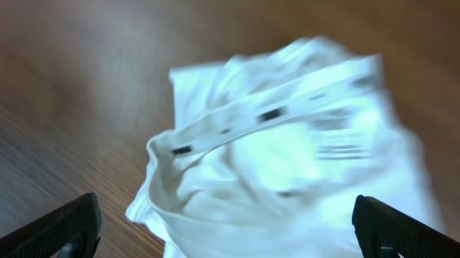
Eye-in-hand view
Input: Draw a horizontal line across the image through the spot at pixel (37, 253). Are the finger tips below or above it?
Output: Above
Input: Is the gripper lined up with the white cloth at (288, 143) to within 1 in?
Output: No
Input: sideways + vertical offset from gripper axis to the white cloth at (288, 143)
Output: Right: 1.7 in, down: 1.4 in
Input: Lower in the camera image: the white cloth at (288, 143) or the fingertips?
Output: The fingertips
